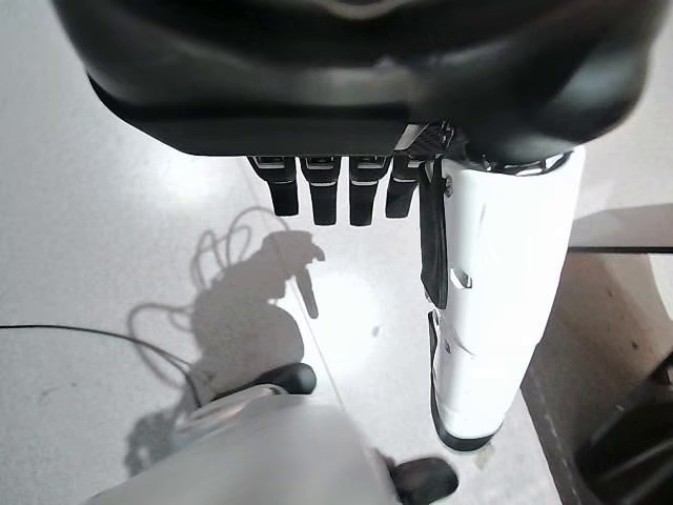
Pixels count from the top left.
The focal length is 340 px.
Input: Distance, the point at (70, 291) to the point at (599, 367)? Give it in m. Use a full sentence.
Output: The actual distance between the point at (70, 291) and the point at (599, 367) is close to 0.839 meters.
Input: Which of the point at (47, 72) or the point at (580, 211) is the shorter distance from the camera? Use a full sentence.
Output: Between the point at (47, 72) and the point at (580, 211), the one more in the foreground is the point at (47, 72).
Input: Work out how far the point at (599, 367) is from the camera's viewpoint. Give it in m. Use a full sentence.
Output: From the lens, the point at (599, 367) is about 0.574 meters away.
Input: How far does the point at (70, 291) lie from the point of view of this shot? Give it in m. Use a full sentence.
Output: Relative to the camera, the point at (70, 291) sits at a depth of 0.496 meters.
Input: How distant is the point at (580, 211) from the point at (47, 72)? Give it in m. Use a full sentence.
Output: Going straight from the point at (47, 72) to the point at (580, 211) covers 0.948 meters.
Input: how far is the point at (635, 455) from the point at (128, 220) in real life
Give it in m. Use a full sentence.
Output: The distance from the point at (128, 220) to the point at (635, 455) is 0.906 meters.
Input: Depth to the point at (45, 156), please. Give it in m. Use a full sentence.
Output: The distance from the camera to the point at (45, 156) is 0.514 meters.
